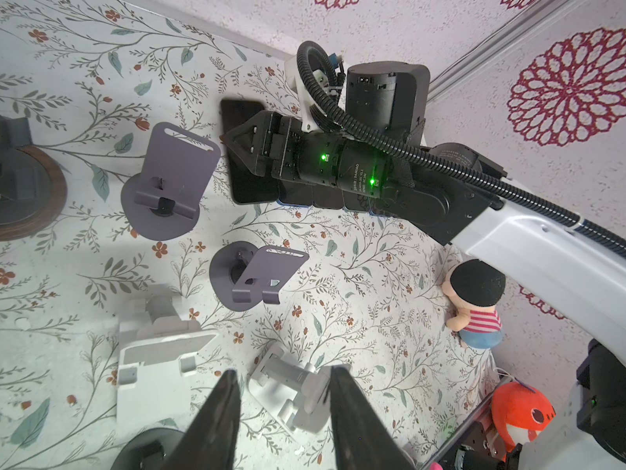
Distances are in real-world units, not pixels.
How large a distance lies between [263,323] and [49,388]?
21.2 cm

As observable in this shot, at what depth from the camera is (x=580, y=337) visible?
0.628m

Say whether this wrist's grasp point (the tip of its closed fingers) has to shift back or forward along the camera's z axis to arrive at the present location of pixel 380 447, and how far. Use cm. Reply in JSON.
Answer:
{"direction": "back", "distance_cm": 3.1}

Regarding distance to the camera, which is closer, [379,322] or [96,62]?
[96,62]

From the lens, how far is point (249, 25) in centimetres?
46.8

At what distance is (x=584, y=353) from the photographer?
624 mm

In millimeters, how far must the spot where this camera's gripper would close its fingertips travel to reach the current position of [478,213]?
213

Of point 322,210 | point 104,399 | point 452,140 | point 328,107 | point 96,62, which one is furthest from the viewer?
point 452,140

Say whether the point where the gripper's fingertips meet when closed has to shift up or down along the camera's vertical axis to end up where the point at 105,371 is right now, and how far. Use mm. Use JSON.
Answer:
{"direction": "down", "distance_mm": 72}

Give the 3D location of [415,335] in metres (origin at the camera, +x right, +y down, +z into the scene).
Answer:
(0.194, 0.182, 0.530)

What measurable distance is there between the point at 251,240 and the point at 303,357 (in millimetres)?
169

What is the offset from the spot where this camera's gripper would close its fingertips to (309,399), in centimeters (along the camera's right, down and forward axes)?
(0.6, 9.6, 15.7)

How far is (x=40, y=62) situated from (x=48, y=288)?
231mm

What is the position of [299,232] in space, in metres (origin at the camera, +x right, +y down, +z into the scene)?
(-0.024, -0.004, 0.419)

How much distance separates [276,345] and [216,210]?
181 mm

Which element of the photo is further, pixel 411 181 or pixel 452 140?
pixel 452 140

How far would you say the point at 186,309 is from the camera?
0.279 metres

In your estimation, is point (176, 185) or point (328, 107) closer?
point (328, 107)

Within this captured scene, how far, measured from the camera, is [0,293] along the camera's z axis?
0.201 metres

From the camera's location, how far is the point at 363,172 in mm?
266

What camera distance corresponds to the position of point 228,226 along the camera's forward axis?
34.6 cm

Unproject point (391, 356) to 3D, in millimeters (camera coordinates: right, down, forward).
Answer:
(133, 199, 475)

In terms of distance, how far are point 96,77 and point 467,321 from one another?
2.424 ft

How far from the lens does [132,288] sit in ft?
0.861

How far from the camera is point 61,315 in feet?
0.731

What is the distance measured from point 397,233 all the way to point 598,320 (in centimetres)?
35.6

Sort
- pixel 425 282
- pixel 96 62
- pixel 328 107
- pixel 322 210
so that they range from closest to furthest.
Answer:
1. pixel 328 107
2. pixel 96 62
3. pixel 322 210
4. pixel 425 282
